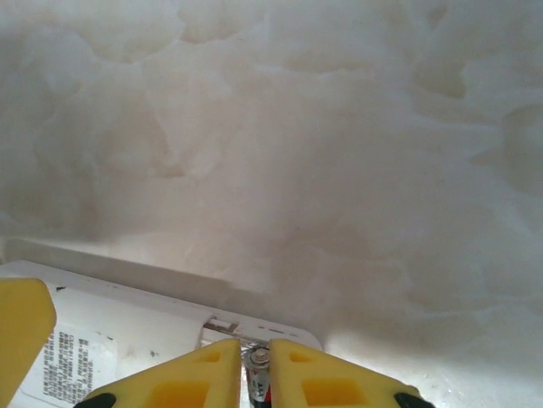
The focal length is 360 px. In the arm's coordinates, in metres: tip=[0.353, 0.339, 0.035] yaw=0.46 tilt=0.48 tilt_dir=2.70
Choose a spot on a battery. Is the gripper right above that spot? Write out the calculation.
Battery: at (260, 392)
Spot straight below the gripper: (268, 337)
Error right in the picture ≈ 0.001 m
Error up in the picture ≈ -0.012 m
Picture right, in the arm's axes = (cos(yaw), sin(yaw)) = (cos(0.46), sin(0.46)) = (0.896, 0.444)
Picture up, in the arm's axes = (-sin(yaw), cos(yaw)) = (-0.444, 0.896)
Move = error right × picture right + error up × picture up = 0.001 × (0.896, 0.444) + (-0.012) × (-0.444, 0.896) = (0.006, -0.010) m
Target = tip + move = (0.353, 0.339) + (0.006, -0.010) = (0.359, 0.329) m
Length of the move = √(0.006² + (-0.010)²) = 0.012 m
Lined up (within 0.02 m)? 0.012 < 0.02, so yes
